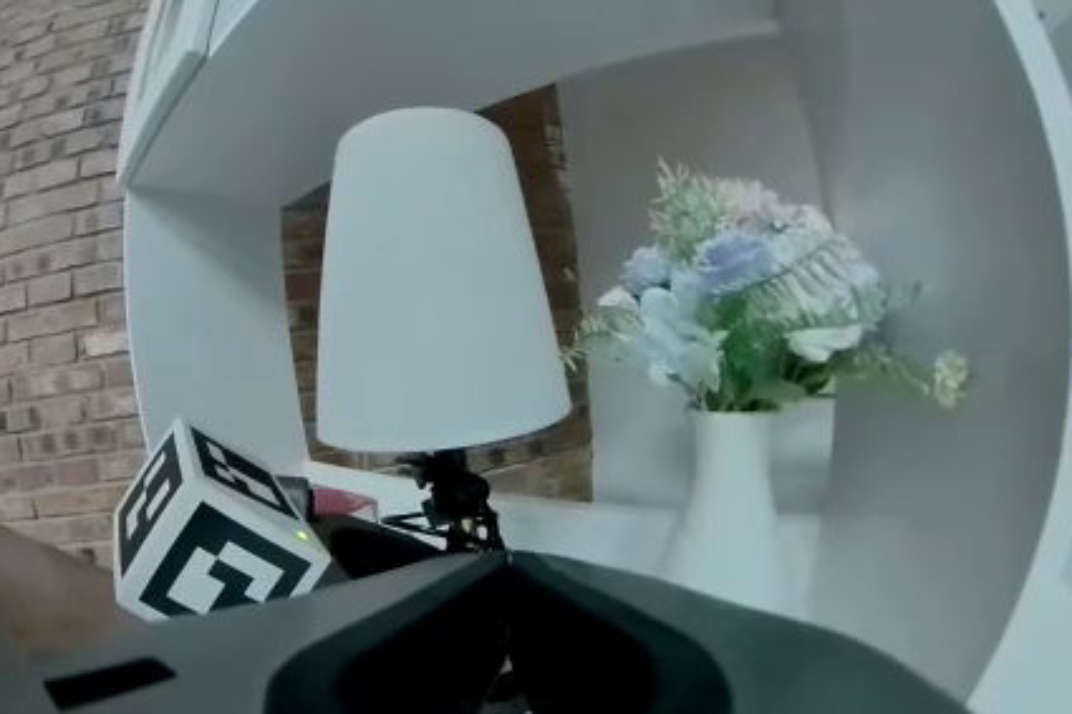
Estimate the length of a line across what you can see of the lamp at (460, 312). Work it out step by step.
Real size ≈ 11.6 cm
Edges: (321, 312), (551, 312)
Apparent size = 551 - 321 = 230 px
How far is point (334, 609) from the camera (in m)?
0.07
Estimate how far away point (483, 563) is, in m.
0.10
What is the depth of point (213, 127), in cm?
28.3
